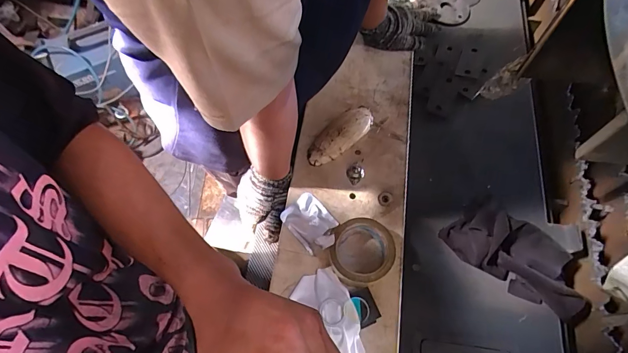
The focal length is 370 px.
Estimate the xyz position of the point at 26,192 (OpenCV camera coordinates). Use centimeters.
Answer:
(-20.2, 1.2, 26.0)

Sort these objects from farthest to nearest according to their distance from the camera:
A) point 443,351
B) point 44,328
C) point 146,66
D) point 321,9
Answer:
point 443,351 > point 146,66 > point 321,9 > point 44,328

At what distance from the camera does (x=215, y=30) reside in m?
0.27

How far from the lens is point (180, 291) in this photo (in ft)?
0.91

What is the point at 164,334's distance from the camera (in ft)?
1.14

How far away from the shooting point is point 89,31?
164.8 centimetres

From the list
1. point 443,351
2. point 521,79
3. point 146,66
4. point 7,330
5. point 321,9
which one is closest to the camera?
point 7,330

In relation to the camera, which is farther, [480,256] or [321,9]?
[480,256]

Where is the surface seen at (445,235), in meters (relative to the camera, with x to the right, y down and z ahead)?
(0.227, 0.102, 0.636)

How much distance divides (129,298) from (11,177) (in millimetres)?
149

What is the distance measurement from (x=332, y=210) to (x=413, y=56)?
1.328ft

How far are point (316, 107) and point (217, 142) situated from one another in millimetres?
213

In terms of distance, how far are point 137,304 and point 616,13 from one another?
48.5cm

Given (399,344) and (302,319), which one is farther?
(399,344)

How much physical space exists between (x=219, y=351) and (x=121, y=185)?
168 millimetres

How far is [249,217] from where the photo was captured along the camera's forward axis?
0.68 metres

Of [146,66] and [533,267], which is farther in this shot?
[533,267]

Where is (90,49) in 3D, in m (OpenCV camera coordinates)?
(-0.995, -0.564, 1.642)

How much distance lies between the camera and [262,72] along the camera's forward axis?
343mm

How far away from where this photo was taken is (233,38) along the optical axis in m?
0.28

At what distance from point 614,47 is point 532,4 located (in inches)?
32.27

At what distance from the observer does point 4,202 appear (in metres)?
0.23

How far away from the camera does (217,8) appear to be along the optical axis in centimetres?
25.3
